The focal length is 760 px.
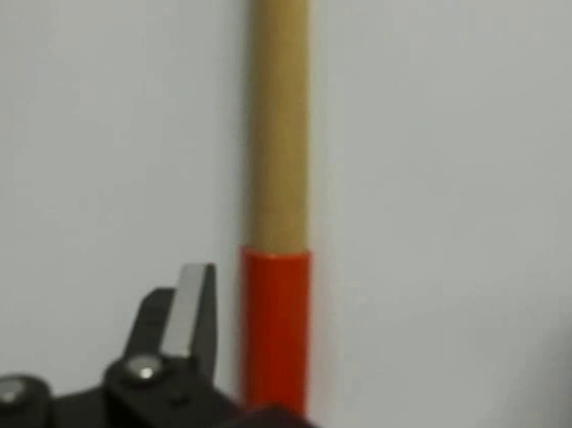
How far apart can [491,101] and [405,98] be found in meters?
0.020

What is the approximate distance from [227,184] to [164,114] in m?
0.024

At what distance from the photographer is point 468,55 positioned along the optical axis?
0.589 feet

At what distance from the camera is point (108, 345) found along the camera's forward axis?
8.04 inches

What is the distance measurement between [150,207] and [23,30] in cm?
5.7

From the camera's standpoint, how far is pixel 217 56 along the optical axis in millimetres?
188

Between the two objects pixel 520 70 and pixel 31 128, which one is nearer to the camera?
pixel 520 70

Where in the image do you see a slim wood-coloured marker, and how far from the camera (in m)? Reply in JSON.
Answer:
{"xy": [279, 82], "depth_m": 0.176}

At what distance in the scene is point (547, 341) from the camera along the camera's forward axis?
7.36 inches

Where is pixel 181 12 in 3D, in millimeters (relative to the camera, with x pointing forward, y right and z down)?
(188, -26, -50)

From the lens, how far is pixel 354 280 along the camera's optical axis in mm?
192

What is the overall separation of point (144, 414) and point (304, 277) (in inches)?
3.05

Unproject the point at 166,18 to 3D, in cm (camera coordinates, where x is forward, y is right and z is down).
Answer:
(18.9, -3.0, -4.9)

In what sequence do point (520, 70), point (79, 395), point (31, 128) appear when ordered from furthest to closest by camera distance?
point (31, 128), point (520, 70), point (79, 395)

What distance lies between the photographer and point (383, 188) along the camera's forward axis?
187 millimetres

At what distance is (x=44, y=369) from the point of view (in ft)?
0.683

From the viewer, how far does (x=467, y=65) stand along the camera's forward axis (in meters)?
0.180

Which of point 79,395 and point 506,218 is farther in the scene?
point 506,218
